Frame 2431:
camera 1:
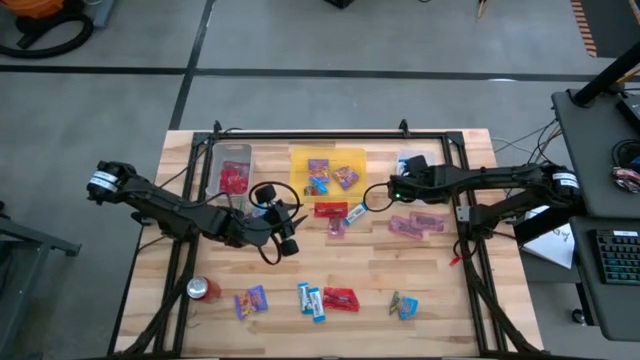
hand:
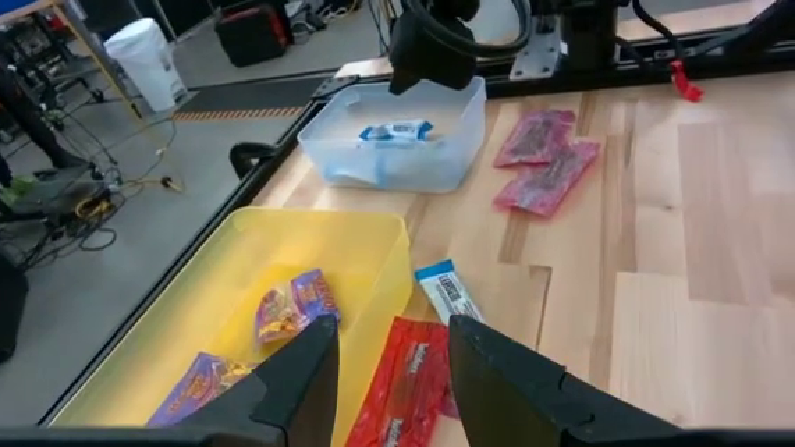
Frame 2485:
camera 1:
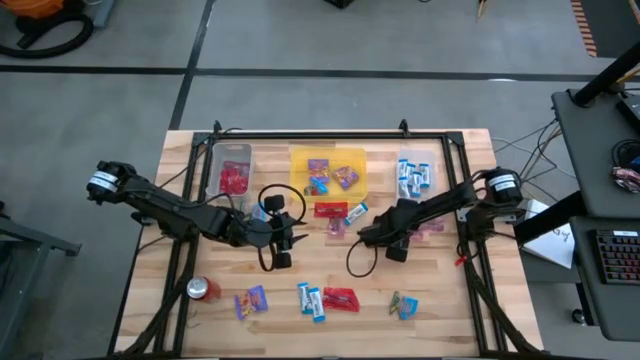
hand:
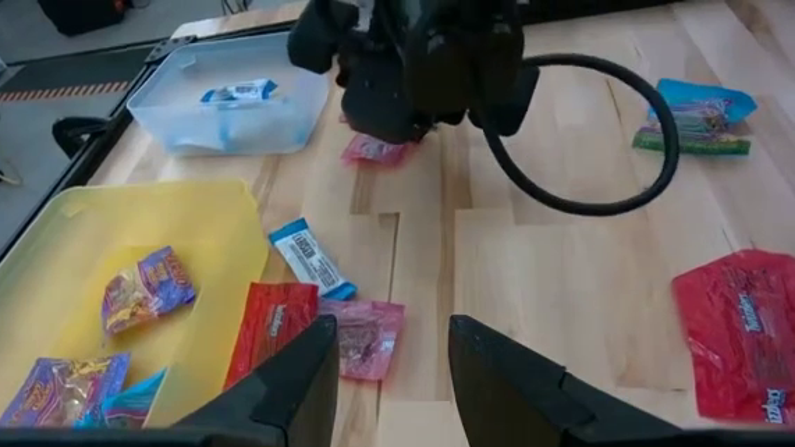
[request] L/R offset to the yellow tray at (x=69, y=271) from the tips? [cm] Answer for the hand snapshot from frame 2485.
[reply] left: 26 centimeters
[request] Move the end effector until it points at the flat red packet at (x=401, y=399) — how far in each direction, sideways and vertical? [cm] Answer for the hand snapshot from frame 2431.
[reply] right: 2 centimeters / down: 14 centimeters
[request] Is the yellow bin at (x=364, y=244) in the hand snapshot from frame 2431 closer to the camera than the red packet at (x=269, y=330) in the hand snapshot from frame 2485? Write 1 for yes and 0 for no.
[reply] 0
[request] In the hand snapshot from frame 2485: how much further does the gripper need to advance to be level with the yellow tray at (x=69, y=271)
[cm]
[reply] 26 centimeters
